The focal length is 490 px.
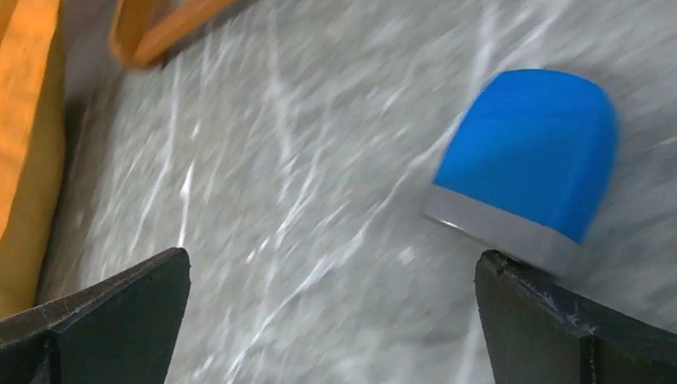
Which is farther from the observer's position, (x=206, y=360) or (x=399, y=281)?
(x=206, y=360)

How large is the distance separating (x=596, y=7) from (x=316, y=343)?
0.507ft

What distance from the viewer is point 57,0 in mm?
413

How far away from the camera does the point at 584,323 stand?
0.278 ft

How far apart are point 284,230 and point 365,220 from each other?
49mm

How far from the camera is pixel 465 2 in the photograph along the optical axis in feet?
0.625

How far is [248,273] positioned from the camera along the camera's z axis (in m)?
0.239

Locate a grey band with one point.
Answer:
(500, 227)

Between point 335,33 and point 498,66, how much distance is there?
99mm

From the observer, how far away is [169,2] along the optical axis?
0.397m

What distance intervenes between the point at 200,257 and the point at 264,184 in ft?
0.196

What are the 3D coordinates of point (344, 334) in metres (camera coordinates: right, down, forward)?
(0.002, 0.054, 0.186)

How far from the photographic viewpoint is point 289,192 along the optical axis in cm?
23.5

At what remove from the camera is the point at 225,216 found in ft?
0.877

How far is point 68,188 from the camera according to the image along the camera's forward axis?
0.471m

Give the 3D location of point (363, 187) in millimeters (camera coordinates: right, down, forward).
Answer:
(10, -2, 201)

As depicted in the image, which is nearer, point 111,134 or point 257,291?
point 257,291
